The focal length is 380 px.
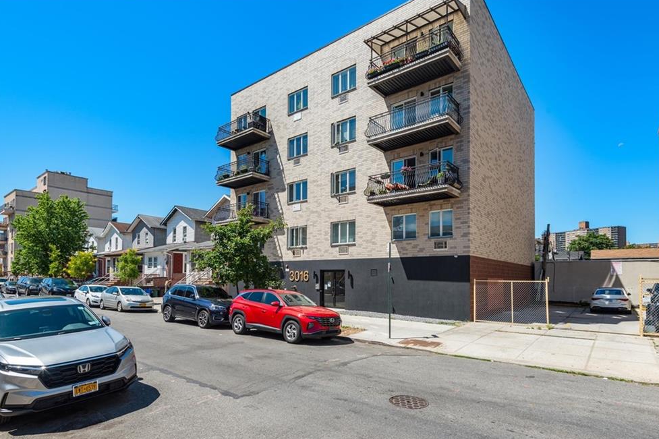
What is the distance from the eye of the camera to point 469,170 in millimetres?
17545

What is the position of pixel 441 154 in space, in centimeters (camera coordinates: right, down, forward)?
(548, -320, 1873)

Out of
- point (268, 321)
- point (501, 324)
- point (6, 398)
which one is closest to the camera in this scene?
point (6, 398)

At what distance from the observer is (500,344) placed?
1159cm

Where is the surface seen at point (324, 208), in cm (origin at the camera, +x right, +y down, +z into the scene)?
(-28, -64, 2287)

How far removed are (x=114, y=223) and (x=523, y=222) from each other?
45925 mm

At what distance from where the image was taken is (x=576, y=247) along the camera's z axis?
78.6 meters

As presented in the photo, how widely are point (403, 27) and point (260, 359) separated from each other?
18.1m

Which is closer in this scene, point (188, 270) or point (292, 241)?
point (292, 241)

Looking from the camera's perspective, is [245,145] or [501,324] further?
[245,145]

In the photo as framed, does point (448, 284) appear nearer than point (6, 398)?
No

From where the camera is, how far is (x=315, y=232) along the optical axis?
76.1 ft

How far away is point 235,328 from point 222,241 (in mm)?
5859

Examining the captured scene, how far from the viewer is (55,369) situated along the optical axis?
5216mm

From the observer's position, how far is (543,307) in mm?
23205

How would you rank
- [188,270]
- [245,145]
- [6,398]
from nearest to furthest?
[6,398] < [245,145] < [188,270]

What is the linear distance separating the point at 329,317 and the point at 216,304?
5.26m

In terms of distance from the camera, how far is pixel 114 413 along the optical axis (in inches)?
220

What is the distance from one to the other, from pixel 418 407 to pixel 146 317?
53.8 feet

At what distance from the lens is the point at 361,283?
20.7 metres

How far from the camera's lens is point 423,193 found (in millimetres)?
17382

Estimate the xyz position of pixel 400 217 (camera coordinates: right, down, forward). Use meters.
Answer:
(3.66, -0.10, 19.72)

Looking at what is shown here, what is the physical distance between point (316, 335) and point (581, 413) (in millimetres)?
7022
